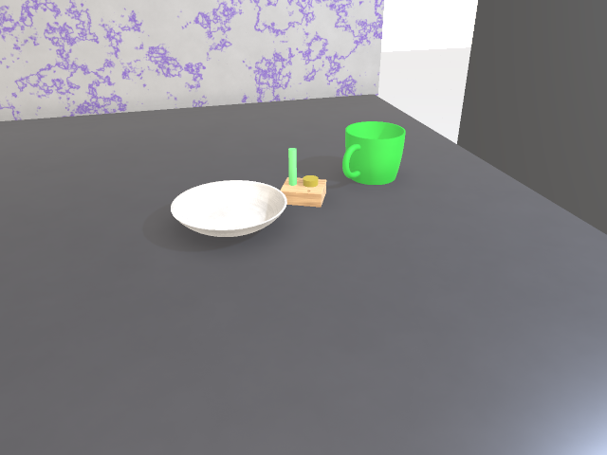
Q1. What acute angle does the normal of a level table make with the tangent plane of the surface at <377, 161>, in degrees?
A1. 6 degrees

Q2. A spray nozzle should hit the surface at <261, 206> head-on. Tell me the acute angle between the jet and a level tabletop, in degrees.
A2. 60 degrees

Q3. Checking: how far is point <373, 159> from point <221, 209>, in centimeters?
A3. 24.2 centimeters

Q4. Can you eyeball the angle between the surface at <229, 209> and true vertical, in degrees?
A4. 88 degrees

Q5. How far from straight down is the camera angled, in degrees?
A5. 62 degrees

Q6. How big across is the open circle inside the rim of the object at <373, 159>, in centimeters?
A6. 8.9 centimeters

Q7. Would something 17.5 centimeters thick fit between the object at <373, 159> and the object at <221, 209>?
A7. no

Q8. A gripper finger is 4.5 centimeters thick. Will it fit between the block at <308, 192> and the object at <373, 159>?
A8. no

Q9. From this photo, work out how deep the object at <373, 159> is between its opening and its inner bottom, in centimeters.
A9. 7.4 centimeters

